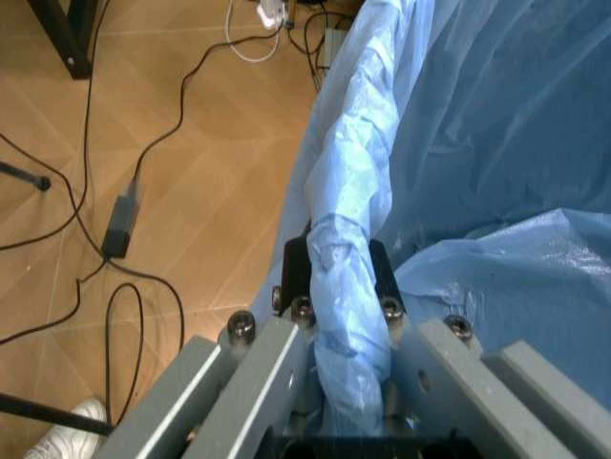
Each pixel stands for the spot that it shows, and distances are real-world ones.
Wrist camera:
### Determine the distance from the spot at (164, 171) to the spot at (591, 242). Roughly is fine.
95 centimetres

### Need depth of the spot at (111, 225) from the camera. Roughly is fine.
82 centimetres

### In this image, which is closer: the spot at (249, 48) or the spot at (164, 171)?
the spot at (164, 171)

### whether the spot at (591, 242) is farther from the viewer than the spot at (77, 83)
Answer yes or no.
no

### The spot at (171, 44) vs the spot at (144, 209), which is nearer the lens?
the spot at (144, 209)

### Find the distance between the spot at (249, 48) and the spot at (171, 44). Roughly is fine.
28 centimetres

